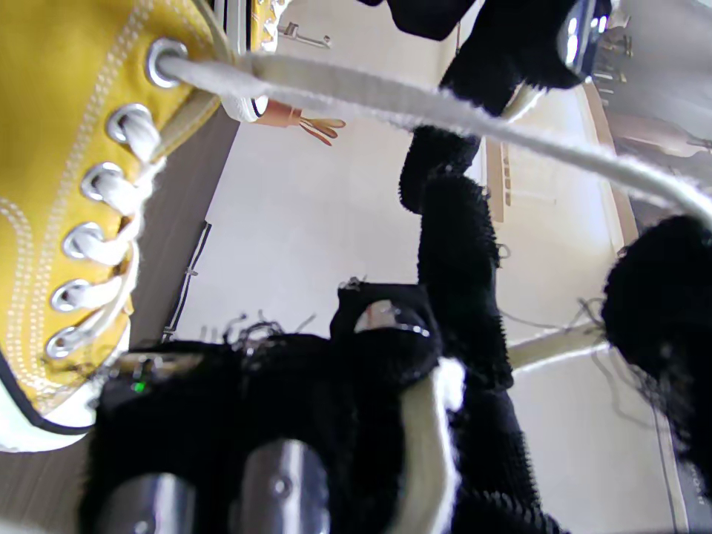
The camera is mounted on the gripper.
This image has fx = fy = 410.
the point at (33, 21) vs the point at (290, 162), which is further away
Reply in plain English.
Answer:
Of the point at (33, 21) and the point at (290, 162), the one with the larger depth is the point at (290, 162).
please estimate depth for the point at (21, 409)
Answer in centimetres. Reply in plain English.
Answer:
Seen from the camera, the point at (21, 409) lies at a depth of 12.0 cm.
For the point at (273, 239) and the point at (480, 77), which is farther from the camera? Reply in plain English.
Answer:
Of the point at (273, 239) and the point at (480, 77), the one sitting further away is the point at (273, 239).
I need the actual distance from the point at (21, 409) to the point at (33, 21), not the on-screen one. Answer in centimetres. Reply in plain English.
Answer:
The straight-line distance between the point at (21, 409) and the point at (33, 21) is 11.3 cm.
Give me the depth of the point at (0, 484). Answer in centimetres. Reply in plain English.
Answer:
The camera is separated from the point at (0, 484) by 19.1 cm.
